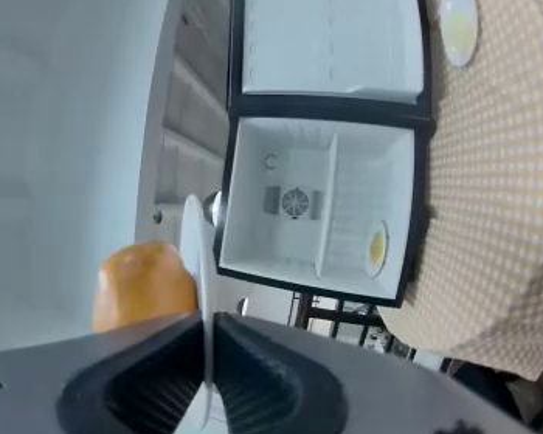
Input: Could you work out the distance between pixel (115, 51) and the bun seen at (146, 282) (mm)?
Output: 2297 millimetres
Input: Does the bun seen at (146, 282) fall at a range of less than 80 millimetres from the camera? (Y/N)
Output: N
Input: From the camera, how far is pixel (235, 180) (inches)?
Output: 22.0 inches
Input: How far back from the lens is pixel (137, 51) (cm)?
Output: 138.6 centimetres
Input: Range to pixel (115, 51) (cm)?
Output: 141.4 centimetres
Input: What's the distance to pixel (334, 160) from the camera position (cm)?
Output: 58.7 centimetres
